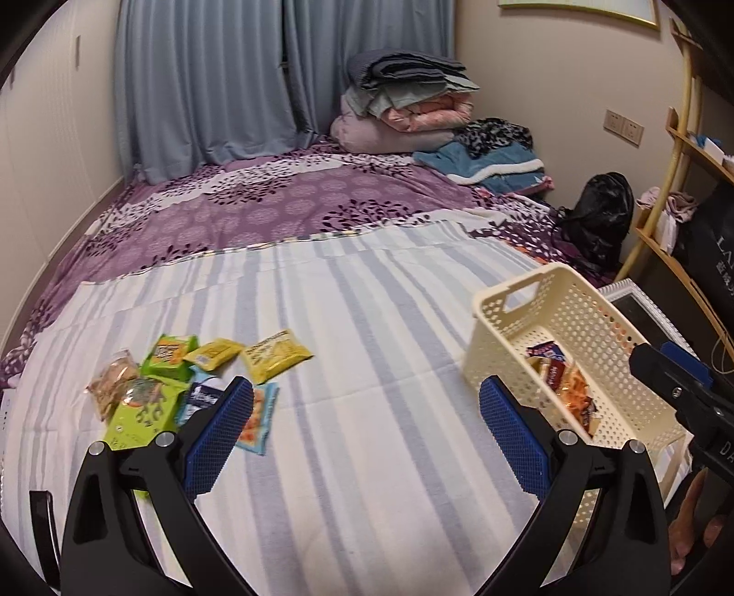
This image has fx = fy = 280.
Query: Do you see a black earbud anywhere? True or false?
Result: false
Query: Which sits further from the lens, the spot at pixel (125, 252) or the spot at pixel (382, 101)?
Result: the spot at pixel (382, 101)
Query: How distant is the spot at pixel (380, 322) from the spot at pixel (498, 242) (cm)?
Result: 39.5 cm
